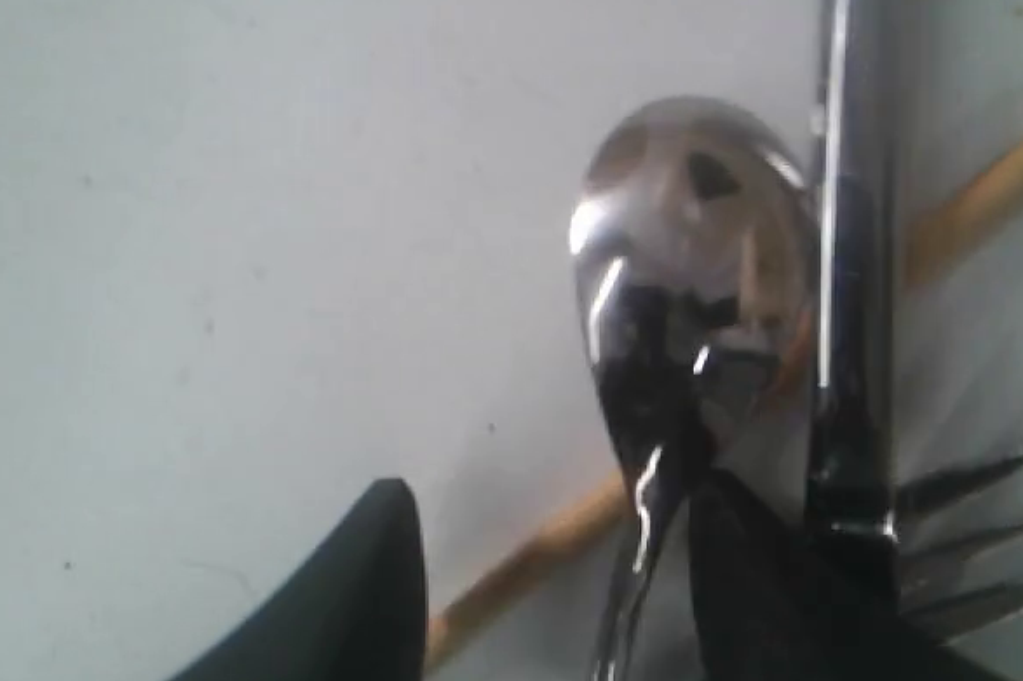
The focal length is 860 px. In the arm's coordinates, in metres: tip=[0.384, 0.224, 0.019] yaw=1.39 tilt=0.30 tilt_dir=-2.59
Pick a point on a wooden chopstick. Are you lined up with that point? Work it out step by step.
Wooden chopstick: at (539, 561)
Spot straight below the gripper: (544, 560)
Error right in the picture: about -0.001 m
Error up in the picture: about 0.000 m
Picture right, in the arm's axes = (cos(yaw), sin(yaw)) = (cos(1.39), sin(1.39)) = (0.180, 0.984)
Picture up, in the arm's axes = (-sin(yaw), cos(yaw)) = (-0.984, 0.180)
Move = error right * picture right + error up * picture up = -0.001 * (0.180, 0.984) + 0.000 * (-0.984, 0.180) = (0.000, -0.001) m
New position = tip + move = (0.384, 0.224) + (0.000, -0.001) = (0.384, 0.223) m
Length of the move = sqrt(0.000^2 + (-0.001)^2) = 0.001 m
Lined up (within 0.02 m)? 0.001 < 0.02, so yes
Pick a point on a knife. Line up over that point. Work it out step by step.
Knife: at (853, 239)
Spot straight below the gripper: (544, 560)
Error right in the picture: about 0.039 m
Error up in the picture: about 0.049 m
Picture right, in the arm's axes = (cos(yaw), sin(yaw)) = (cos(1.39), sin(1.39)) = (0.180, 0.984)
Picture up, in the arm's axes = (-sin(yaw), cos(yaw)) = (-0.984, 0.180)
Move = error right * picture right + error up * picture up = 0.039 * (0.180, 0.984) + 0.049 * (-0.984, 0.180) = (-0.041, 0.047) m
New position = tip + move = (0.384, 0.224) + (-0.041, 0.047) = (0.343, 0.271) m
Length of the move = sqrt((-0.041)^2 + 0.047^2) = 0.062 m
Lined up already (within 0.02 m)? 0.062 >= 0.02, so no
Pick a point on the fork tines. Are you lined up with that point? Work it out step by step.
Fork tines: at (992, 535)
Spot straight below the gripper: (544, 560)
Error right in the picture: about 0.061 m
Error up in the picture: about 0.009 m
Picture right, in the arm's axes = (cos(yaw), sin(yaw)) = (cos(1.39), sin(1.39)) = (0.180, 0.984)
Picture up, in the arm's axes = (-sin(yaw), cos(yaw)) = (-0.984, 0.180)
Move = error right * picture right + error up * picture up = 0.061 * (0.180, 0.984) + 0.009 * (-0.984, 0.180) = (0.002, 0.062) m
New position = tip + move = (0.384, 0.224) + (0.002, 0.062) = (0.386, 0.286) m
Length of the move = sqrt(0.002^2 + 0.062^2) = 0.062 m
Lined up (within 0.02 m)? 0.062 >= 0.02, so no
